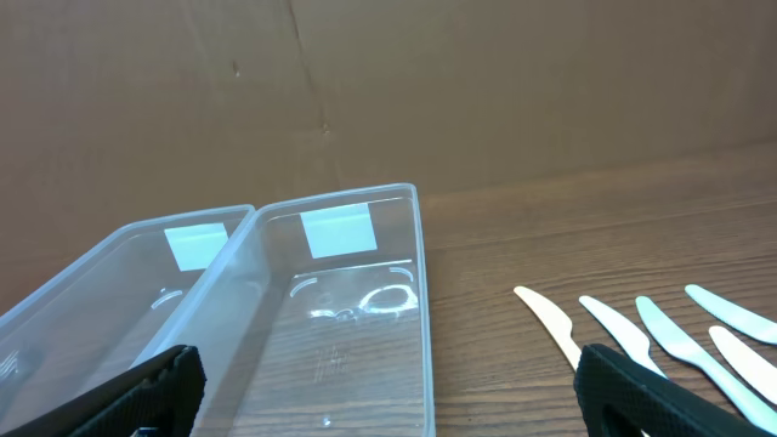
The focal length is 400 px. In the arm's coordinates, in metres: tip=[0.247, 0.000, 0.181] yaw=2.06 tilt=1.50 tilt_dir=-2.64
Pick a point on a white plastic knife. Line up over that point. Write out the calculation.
White plastic knife: pixel (756, 327)
Spot straight below the gripper: below the picture
Gap right in the picture ≈ 0.260 m
Gap up in the picture ≈ 0.165 m
Picture right, in the arm's axes = (cos(yaw), sin(yaw)) = (cos(2.06), sin(2.06)) = (-0.470, 0.883)
Picture up, in the arm's axes = (-sin(yaw), cos(yaw)) = (-0.883, -0.470)
Move = gap right × picture right + gap up × picture up = 0.260 × (-0.470, 0.883) + 0.165 × (-0.883, -0.470) = (-0.268, 0.152) m
Goal = tip + move = (0.247, 0.000) + (-0.268, 0.152) = (-0.021, 0.152) m
Distance to move = √((-0.268)² + 0.152²) = 0.308 m
Lined up already (within 0.02 m)? 0.308 ≥ 0.02, so no
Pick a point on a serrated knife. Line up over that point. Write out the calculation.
Serrated knife: pixel (629, 335)
Spot straight below the gripper: below the picture
Gap right in the picture ≈ 0.168 m
Gap up in the picture ≈ 0.172 m
Picture right, in the arm's axes = (cos(yaw), sin(yaw)) = (cos(2.06), sin(2.06)) = (-0.470, 0.883)
Picture up, in the arm's axes = (-sin(yaw), cos(yaw)) = (-0.883, -0.470)
Move = gap right × picture right + gap up × picture up = 0.168 × (-0.470, 0.883) + 0.172 × (-0.883, -0.470) = (-0.231, 0.068) m
Goal = tip + move = (0.247, 0.000) + (-0.231, 0.068) = (0.016, 0.068) m
Distance to move = √((-0.231)² + 0.068²) = 0.241 m
Lined up already (within 0.02 m)? 0.241 ≥ 0.02, so no
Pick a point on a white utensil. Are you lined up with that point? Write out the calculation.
White utensil: pixel (748, 363)
Spot straight below the gripper: below the picture
Gap right in the picture ≈ 0.230 m
Gap up in the picture ≈ 0.134 m
Picture right, in the arm's axes = (cos(yaw), sin(yaw)) = (cos(2.06), sin(2.06)) = (-0.470, 0.883)
Picture up, in the arm's axes = (-sin(yaw), cos(yaw)) = (-0.883, -0.470)
Move = gap right × picture right + gap up × picture up = 0.230 × (-0.470, 0.883) + 0.134 × (-0.883, -0.470) = (-0.226, 0.140) m
Goal = tip + move = (0.247, 0.000) + (-0.226, 0.140) = (0.021, 0.140) m
Distance to move = √((-0.226)² + 0.140²) = 0.266 m
Lined up (within 0.02 m)? 0.266 ≥ 0.02, so no
